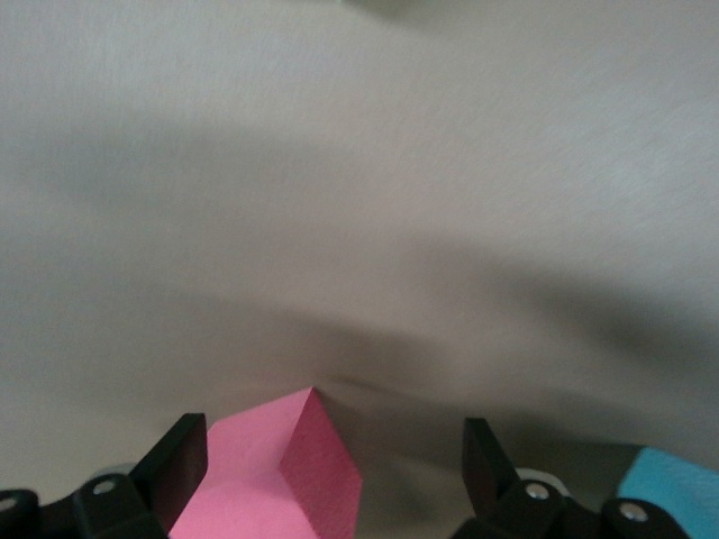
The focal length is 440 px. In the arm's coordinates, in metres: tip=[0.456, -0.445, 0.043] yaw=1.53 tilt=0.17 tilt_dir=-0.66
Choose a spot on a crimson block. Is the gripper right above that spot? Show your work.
Crimson block: at (271, 483)
Where the gripper would land: (352, 378)
Error right in the image: about -0.022 m
Error up in the image: about -0.013 m
Image right, in the arm's axes = (cos(yaw), sin(yaw)) = (cos(1.53), sin(1.53)) = (0.041, 0.999)
Image up, in the arm's axes = (-sin(yaw), cos(yaw)) = (-0.999, 0.041)
Move = error right * image right + error up * image up = -0.022 * (0.041, 0.999) + (-0.013) * (-0.999, 0.041) = (0.012, -0.023) m
Target = tip + move = (0.456, -0.445) + (0.012, -0.023) = (0.468, -0.468) m
Length of the move = sqrt(0.012^2 + (-0.023)^2) = 0.026 m
Lined up (within 0.02 m)? 0.026 >= 0.02, so no
